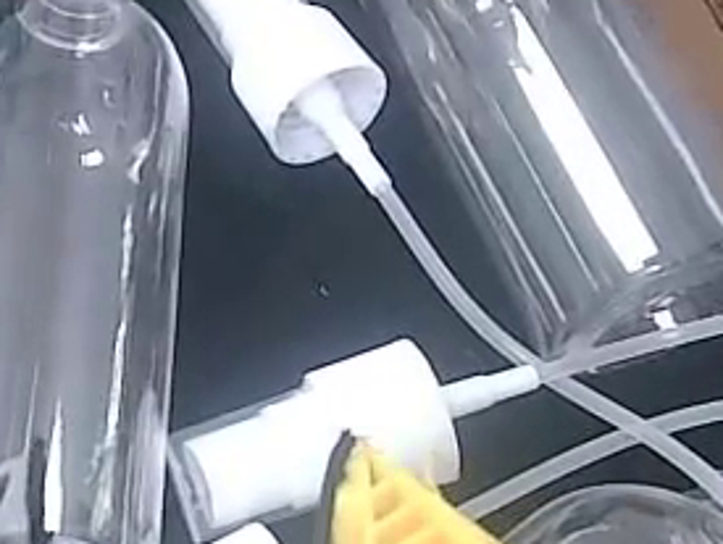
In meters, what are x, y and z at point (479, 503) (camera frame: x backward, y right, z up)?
(-0.202, 0.019, -0.038)

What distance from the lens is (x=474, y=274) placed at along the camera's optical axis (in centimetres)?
22.4

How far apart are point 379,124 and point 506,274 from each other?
0.044 m

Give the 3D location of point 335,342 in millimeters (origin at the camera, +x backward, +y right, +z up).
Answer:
(-213, -5, -13)

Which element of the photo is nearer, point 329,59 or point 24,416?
point 24,416

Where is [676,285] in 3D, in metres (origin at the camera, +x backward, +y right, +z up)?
(-0.202, 0.050, -0.002)

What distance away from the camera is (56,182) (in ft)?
0.597

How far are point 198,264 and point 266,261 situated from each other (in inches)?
0.49

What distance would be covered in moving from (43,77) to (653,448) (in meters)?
0.120

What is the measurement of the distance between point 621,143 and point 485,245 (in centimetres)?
3.0

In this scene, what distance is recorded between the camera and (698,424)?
21.9cm

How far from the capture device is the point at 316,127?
222mm

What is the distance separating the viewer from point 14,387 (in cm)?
16.4

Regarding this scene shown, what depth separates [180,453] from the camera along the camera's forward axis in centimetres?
18.8

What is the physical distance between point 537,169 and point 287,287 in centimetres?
4.7

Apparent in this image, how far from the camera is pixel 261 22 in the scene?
0.225 meters

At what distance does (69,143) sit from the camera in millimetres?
185

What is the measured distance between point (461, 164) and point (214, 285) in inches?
1.97

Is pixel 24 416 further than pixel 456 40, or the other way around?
pixel 456 40

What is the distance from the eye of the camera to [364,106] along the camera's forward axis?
0.749 feet
